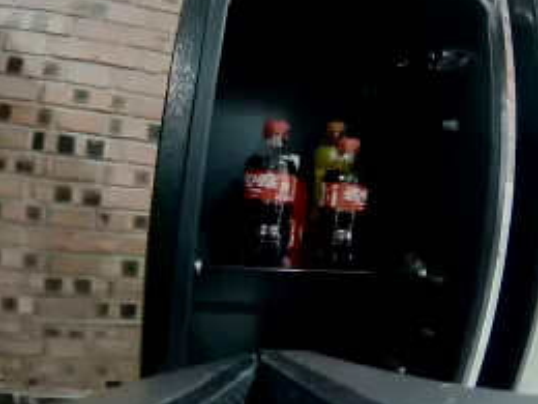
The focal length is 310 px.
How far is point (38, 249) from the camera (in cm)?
71.1
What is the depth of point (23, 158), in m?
0.686
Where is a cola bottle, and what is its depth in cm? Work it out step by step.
Location: (270, 170)
Opposite edges: (266, 263), (271, 120)
Size in the image = √((271 − 266)² + (263 − 120)²) = 143 px
Physical size ≈ 16.3 cm
Distance = focal length × physical size / size in the image = 310 × 16.3 / 143 = 35.3 cm
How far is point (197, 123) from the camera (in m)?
0.220
